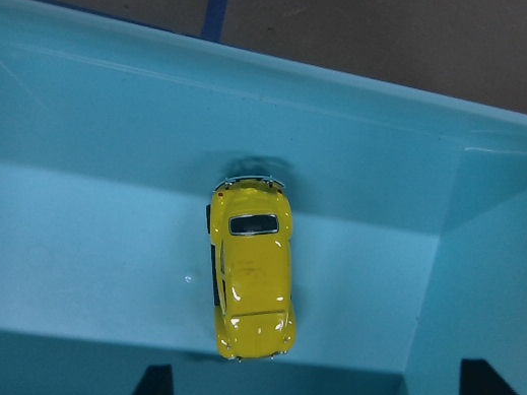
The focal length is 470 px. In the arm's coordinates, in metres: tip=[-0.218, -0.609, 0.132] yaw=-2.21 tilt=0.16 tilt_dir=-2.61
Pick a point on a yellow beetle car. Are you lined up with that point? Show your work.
Yellow beetle car: pixel (248, 212)
Going straight down, the gripper lands at: (275, 286)
Error right in the picture ≈ -0.013 m
Error up in the picture ≈ 0.040 m
Picture right, in the arm's axes = (cos(yaw), sin(yaw)) = (cos(-2.21), sin(-2.21)) = (-0.597, -0.803)
Picture up, in the arm's axes = (-sin(yaw), cos(yaw)) = (0.803, -0.597)
Move = error right × picture right + error up × picture up = -0.013 × (-0.597, -0.803) + 0.040 × (0.803, -0.597) = (0.040, -0.013) m
Target = tip + move = (-0.218, -0.609) + (0.040, -0.013) = (-0.178, -0.622) m
Length of the move = √(0.040² + (-0.013)²) = 0.042 m
Lined up (within 0.02 m)? 0.042 ≥ 0.02, so no
